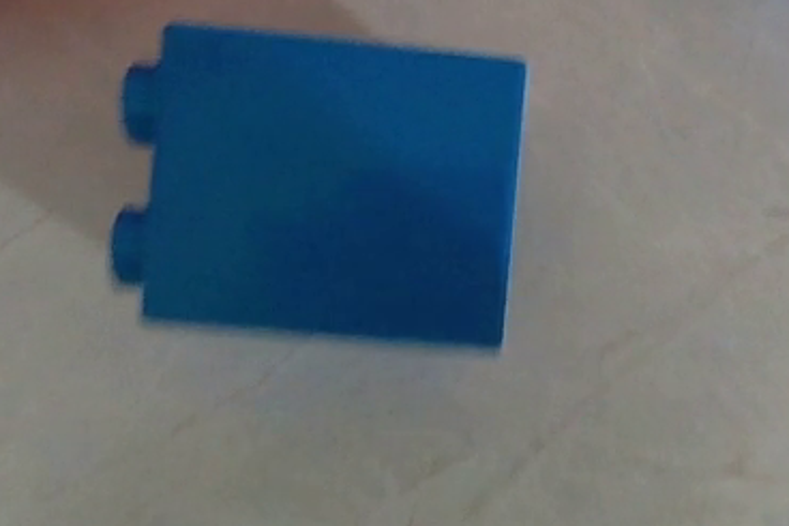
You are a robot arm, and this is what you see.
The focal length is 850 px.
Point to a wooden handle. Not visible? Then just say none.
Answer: none
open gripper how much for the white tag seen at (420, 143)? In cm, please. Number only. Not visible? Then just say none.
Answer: none
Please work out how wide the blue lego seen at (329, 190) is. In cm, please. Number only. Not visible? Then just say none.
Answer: 3.8
